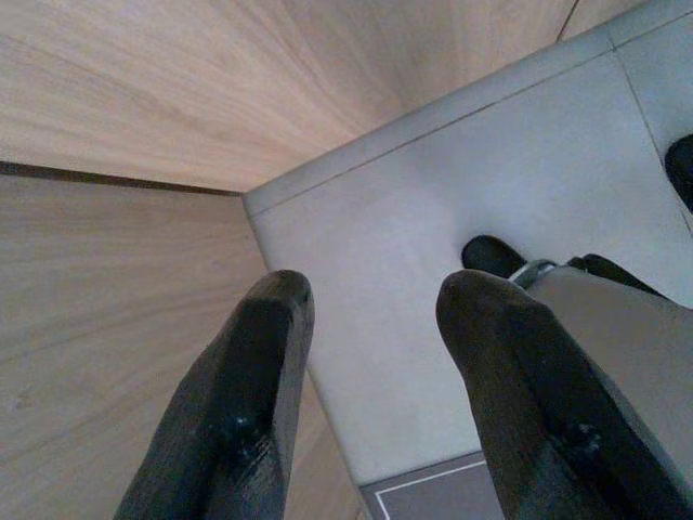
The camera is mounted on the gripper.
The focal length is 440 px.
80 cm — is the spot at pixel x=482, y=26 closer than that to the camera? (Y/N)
Y

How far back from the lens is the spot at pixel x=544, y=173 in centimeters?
57.2 cm

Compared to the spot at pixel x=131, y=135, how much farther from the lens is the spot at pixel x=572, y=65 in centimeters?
23.4 cm

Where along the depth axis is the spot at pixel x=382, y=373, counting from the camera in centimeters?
64.8 cm

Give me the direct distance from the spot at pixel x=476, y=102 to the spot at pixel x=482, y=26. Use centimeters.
20.1 cm

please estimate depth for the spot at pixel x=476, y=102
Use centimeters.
57.9 cm

